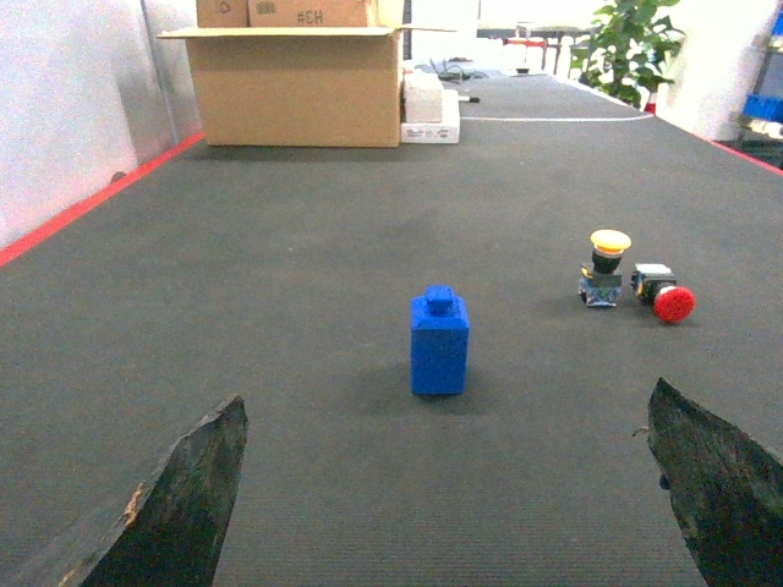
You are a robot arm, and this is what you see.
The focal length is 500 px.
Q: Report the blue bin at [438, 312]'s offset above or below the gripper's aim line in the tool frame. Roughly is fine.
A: 0.14 m down.
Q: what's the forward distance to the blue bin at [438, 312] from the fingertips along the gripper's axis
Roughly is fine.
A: ~0.26 m.
